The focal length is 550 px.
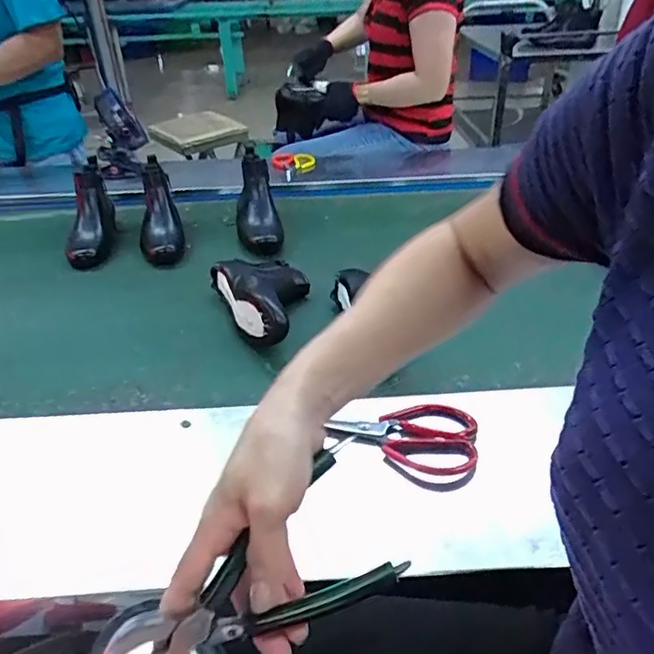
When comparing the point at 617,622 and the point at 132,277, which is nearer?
the point at 617,622

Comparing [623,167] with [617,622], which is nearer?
[617,622]

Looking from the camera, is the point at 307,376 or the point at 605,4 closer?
the point at 307,376

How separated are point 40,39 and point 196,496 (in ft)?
4.186

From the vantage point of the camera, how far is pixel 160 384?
2.486ft

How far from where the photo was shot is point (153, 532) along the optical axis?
0.625m

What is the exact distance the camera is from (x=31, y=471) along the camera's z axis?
626mm

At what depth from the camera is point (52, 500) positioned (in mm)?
619

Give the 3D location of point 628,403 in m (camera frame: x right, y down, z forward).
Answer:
(0.121, 0.031, 0.222)

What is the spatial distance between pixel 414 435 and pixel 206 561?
0.343 metres

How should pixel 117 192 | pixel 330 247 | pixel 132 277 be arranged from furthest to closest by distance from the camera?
pixel 117 192 → pixel 330 247 → pixel 132 277

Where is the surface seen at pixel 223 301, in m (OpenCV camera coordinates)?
(-0.175, -0.044, 0.929)

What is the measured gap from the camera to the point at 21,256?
3.768 feet

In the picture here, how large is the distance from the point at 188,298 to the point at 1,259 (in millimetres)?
428

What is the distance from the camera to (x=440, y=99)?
1.404 meters

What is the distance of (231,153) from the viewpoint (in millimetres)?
2321

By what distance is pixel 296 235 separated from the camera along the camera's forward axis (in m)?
1.162

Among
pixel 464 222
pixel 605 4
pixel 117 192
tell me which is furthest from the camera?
pixel 605 4

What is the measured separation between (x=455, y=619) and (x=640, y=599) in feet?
0.994

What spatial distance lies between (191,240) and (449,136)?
2.689ft

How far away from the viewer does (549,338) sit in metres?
0.771

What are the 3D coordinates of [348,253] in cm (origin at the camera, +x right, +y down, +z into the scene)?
(4.6, -16.1, 120.6)

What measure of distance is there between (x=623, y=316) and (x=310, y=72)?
160.2 cm
